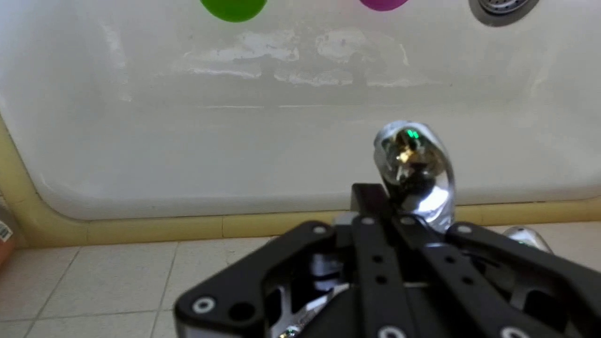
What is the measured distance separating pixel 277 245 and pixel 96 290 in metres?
0.329

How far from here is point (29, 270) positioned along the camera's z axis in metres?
0.364

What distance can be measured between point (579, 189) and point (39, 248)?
2.267ft

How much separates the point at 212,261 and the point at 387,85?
34.5cm

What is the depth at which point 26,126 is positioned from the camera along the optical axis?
345mm

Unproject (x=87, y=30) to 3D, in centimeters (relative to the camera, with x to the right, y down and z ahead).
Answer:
(-26.7, -17.4, 42.6)

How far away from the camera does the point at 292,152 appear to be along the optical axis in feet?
1.534

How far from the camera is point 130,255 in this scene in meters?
0.392

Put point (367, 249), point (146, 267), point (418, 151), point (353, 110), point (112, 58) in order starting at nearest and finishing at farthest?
point (367, 249)
point (418, 151)
point (146, 267)
point (112, 58)
point (353, 110)

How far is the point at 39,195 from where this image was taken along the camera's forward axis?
14.67 inches

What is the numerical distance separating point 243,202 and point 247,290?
0.339 metres

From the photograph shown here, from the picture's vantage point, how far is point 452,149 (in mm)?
496

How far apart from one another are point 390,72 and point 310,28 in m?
0.134

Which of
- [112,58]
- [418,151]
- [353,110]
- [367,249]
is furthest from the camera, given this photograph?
[353,110]

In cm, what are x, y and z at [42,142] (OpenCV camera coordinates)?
(-27.6, -2.9, 36.4)

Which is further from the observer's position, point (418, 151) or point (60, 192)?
point (60, 192)

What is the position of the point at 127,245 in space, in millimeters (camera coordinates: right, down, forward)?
(-207, 88, 404)

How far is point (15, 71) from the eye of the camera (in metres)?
0.332

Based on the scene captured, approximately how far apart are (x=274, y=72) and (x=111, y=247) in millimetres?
304

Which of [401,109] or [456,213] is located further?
[401,109]

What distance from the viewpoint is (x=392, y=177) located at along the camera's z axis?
0.141 m

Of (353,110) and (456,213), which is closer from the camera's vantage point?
(456,213)

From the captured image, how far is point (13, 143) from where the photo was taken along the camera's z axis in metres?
0.339
